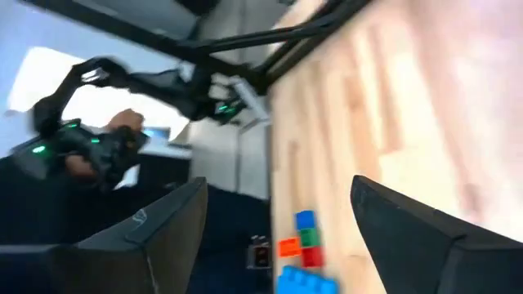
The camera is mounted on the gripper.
- From the camera's view, which side of the green block at (309, 237), left or right, is nearer to the gripper?
[A] left
[B] right
- [A] left
- If you spun the picture half a turn, which of the green block at (309, 237) or the blue block at (298, 282) would sit lower in the frame?
[A] the blue block
[B] the green block
- [B] the green block
- Hand placement for shoving the red block at (311, 253) away from the gripper: left or right side of it, from the camera's view?
[A] left
[B] right
- [A] left
- Camera's-eye view: which sideways move, left or right, would carry the gripper clear of the red block at (311, 253)?
[A] right
[B] left
- [B] left
